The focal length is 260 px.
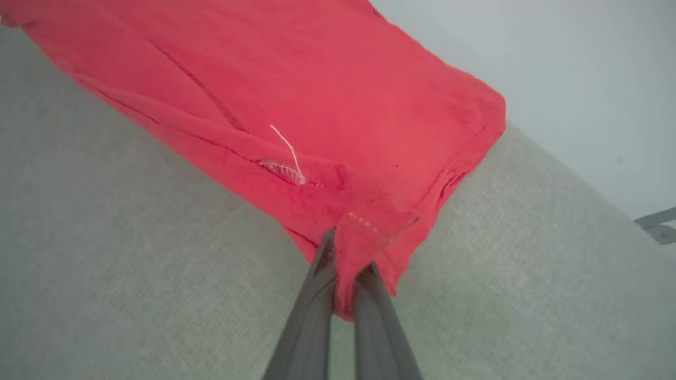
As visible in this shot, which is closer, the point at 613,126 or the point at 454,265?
the point at 454,265

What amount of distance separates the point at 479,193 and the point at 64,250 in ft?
1.016

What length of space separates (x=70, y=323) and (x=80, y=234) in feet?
0.184

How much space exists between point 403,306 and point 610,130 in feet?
1.322

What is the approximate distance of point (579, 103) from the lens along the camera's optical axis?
34.6 cm

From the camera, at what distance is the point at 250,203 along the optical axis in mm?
185

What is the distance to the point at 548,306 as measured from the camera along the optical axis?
0.631 feet

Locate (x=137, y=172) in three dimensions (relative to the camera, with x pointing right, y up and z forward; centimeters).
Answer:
(-14.5, 1.3, 18.5)

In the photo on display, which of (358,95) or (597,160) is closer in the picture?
(358,95)

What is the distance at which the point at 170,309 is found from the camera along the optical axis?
159 mm

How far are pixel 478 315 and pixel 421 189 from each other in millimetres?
96

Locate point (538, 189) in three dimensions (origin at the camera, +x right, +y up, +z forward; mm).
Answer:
(188, 0, 241)

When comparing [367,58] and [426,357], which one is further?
[367,58]

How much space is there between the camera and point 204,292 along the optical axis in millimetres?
163

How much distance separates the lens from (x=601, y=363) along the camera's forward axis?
0.183m

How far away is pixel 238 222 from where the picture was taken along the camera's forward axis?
0.180m

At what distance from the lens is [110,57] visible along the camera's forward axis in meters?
0.194
